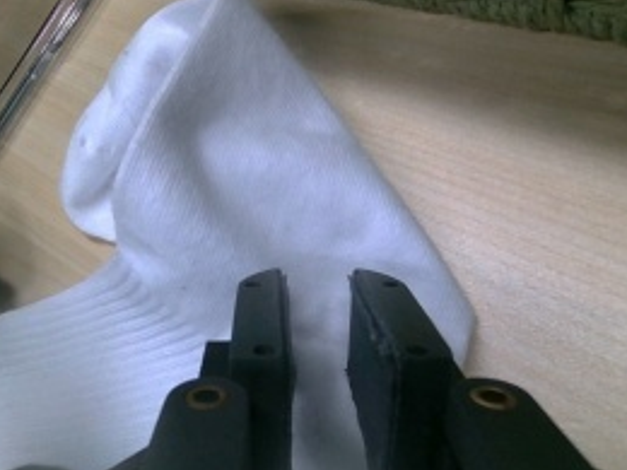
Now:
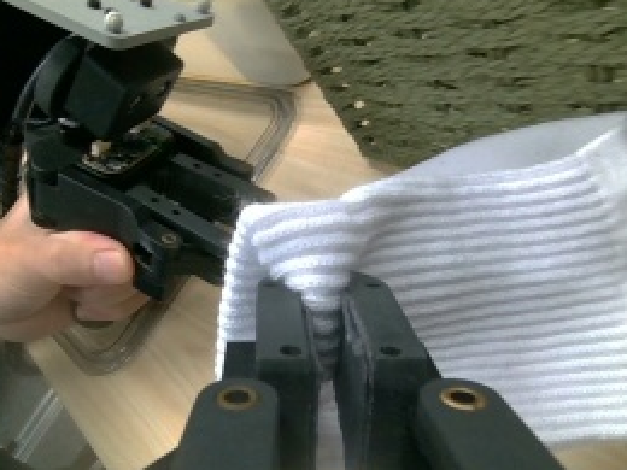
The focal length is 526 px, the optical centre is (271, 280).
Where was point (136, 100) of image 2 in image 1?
out of view
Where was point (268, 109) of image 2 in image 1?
out of view
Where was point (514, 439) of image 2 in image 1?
on the gripper
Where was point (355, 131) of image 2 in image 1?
out of view
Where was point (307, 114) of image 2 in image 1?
out of view
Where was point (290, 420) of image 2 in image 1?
on the gripper
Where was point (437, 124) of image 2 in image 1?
out of view
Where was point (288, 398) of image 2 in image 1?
on the gripper
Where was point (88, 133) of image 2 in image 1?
out of view
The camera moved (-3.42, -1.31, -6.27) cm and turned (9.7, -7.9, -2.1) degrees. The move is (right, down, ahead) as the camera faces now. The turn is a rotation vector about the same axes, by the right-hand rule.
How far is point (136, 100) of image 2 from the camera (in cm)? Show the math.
Match in image 1: out of view, so can't triangulate
Depth by eye ≈ 20.5 cm
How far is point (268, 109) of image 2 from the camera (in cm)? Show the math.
Match in image 1: out of view, so can't triangulate
Depth by eye ≈ 32.1 cm
